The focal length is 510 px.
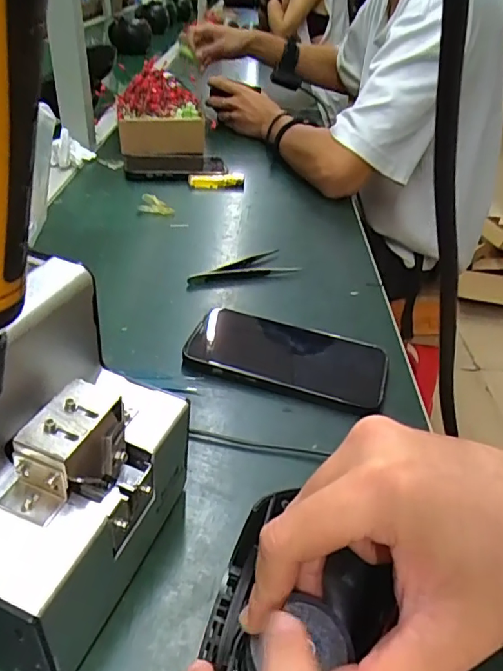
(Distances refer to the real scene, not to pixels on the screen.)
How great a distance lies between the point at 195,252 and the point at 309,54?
33.38 inches

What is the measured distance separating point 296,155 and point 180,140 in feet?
0.666

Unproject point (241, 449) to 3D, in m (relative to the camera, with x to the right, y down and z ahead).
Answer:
(-0.007, 0.079, 0.354)

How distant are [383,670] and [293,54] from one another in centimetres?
126.1

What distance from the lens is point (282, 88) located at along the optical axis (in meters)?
1.208

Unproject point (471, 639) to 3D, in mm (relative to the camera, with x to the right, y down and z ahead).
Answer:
(76, 104, 176)

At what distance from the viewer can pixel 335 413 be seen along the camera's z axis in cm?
38.5

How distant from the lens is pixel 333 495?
18.3 centimetres

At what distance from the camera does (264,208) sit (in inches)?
26.41

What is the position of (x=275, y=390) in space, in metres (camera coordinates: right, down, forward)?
(0.018, 0.043, 0.395)

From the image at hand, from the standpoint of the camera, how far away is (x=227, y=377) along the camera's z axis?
0.402 metres

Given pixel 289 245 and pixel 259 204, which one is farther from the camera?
pixel 259 204

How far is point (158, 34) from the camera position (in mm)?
2089

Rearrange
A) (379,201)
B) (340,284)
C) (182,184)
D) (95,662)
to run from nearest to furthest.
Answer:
(95,662), (340,284), (182,184), (379,201)

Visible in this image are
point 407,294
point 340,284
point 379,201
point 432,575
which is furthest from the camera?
point 407,294

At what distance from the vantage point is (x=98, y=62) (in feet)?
4.042

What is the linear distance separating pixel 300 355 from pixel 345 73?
0.945 meters

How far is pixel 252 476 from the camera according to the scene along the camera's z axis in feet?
1.096

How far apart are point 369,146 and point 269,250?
241 mm

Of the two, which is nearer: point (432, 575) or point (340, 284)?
point (432, 575)

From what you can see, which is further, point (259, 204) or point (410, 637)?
point (259, 204)

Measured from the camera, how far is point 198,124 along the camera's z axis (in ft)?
2.675

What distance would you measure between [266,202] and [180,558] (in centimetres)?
50.6
